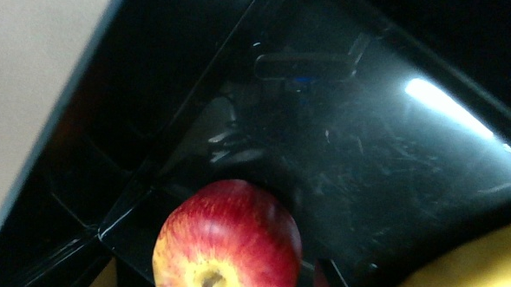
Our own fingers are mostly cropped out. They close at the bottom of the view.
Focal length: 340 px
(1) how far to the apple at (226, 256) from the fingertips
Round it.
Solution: roughly 3 centimetres
